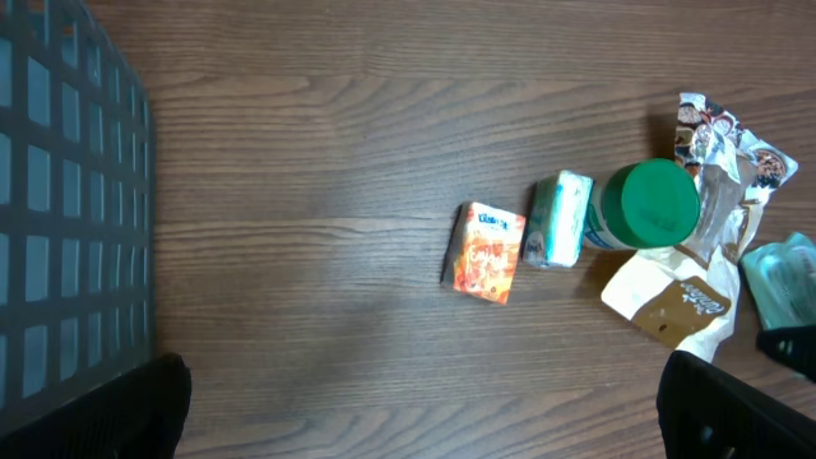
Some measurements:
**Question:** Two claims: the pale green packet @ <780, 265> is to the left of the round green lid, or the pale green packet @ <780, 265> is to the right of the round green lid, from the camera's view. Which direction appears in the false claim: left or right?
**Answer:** left

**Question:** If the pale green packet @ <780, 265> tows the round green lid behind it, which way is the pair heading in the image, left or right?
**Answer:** right

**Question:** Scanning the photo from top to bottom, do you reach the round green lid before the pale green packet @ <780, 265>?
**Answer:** yes

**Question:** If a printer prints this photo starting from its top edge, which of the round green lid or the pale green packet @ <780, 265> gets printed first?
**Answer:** the round green lid

